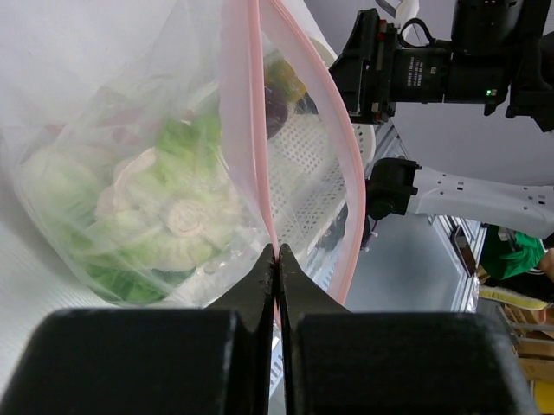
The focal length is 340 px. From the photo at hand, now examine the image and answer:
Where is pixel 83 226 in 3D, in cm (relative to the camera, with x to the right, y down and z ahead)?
(-17.8, 1.5, 30.5)

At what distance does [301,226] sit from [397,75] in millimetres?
261

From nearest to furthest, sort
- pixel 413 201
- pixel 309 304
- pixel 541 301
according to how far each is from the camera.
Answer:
pixel 309 304, pixel 413 201, pixel 541 301

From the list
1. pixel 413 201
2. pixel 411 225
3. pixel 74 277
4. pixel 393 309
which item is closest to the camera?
pixel 74 277

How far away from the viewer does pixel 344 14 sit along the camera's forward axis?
0.707 meters

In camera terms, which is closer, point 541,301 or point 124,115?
point 124,115

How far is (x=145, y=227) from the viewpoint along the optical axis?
0.287 meters

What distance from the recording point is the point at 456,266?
91.7 centimetres

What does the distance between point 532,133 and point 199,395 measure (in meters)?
0.849

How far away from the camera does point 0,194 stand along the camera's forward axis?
310 millimetres

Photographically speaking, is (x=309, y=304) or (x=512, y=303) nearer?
(x=309, y=304)

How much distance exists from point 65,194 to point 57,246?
0.050 m

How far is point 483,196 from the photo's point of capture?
480 millimetres

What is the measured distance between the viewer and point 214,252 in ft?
1.023

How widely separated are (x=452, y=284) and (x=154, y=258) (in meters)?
0.831

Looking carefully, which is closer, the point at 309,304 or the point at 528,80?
the point at 309,304

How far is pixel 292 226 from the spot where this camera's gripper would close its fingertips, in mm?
373

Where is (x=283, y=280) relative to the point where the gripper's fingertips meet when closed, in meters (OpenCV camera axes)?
(0.003, 0.004, -0.046)

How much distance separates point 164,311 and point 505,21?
1.190 feet

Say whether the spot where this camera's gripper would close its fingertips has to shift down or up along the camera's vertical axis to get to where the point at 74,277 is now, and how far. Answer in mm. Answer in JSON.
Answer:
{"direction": "down", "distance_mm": 51}

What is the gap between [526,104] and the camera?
311 millimetres

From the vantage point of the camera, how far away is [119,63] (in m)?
0.405

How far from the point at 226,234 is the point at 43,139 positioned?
0.702ft

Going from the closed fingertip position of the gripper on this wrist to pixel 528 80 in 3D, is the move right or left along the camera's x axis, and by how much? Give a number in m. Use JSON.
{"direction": "right", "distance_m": 0.226}

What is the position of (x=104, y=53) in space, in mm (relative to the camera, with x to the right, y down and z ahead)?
(-208, -186, 396)

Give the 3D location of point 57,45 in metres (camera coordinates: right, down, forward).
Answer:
(-0.242, -0.180, 0.365)

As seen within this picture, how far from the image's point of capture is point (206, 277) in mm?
316
